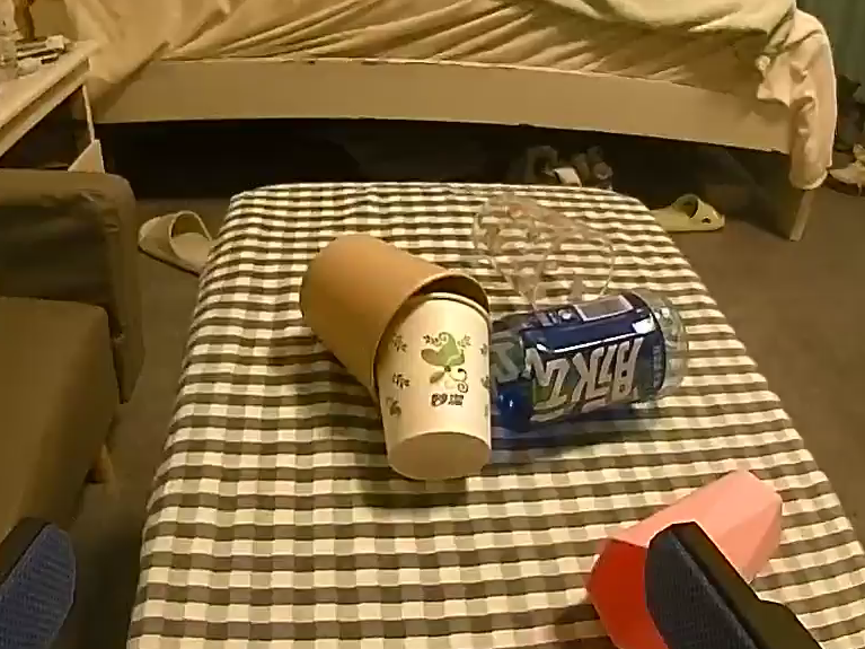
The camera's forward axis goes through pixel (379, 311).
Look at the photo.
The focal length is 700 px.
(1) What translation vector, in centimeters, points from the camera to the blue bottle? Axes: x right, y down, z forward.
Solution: [14.0, 1.3, 36.6]
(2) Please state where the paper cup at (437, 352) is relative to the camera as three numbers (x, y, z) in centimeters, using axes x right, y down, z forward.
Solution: [4.0, 1.2, 35.5]
